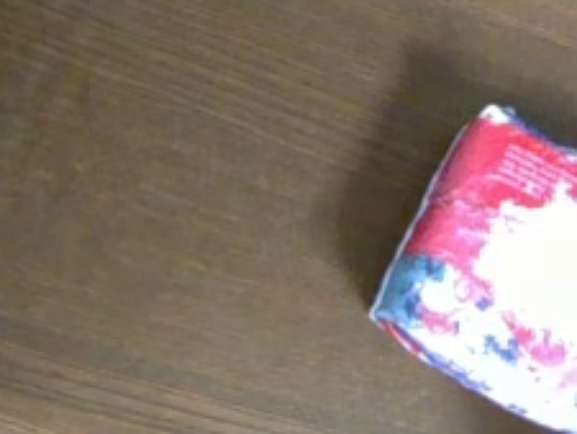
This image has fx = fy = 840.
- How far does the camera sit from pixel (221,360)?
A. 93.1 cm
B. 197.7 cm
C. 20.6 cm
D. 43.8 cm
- D
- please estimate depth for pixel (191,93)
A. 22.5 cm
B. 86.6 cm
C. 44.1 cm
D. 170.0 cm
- C
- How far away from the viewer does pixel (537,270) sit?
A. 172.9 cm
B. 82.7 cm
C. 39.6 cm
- C
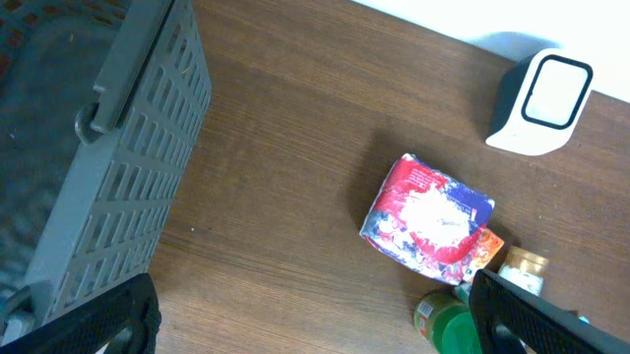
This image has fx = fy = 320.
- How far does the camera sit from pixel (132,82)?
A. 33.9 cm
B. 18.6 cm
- B
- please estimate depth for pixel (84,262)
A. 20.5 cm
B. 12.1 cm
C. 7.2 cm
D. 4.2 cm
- A
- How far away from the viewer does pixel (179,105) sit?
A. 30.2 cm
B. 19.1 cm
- A
